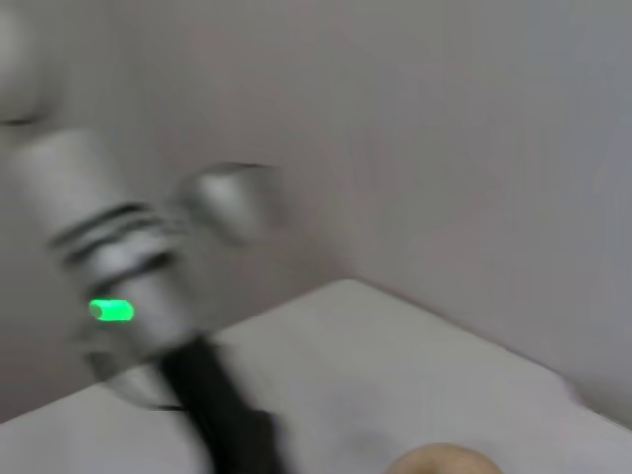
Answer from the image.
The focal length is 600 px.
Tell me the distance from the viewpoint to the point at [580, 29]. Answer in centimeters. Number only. 40
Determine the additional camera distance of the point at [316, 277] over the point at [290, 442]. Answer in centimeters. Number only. 36
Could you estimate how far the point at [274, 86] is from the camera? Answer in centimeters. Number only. 75
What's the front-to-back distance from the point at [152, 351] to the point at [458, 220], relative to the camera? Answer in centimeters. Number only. 24
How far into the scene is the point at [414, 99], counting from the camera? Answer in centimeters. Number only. 56
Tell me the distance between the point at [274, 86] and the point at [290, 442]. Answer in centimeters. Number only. 43
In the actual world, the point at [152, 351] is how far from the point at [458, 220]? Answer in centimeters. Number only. 34
